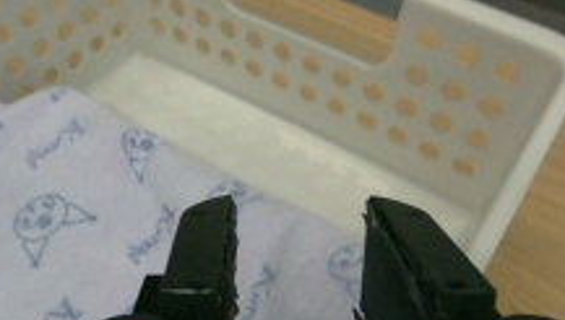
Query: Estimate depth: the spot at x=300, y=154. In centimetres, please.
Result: 25.8
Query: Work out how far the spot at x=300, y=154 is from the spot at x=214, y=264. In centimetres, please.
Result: 18.1
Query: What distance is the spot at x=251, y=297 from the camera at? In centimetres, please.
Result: 15.8
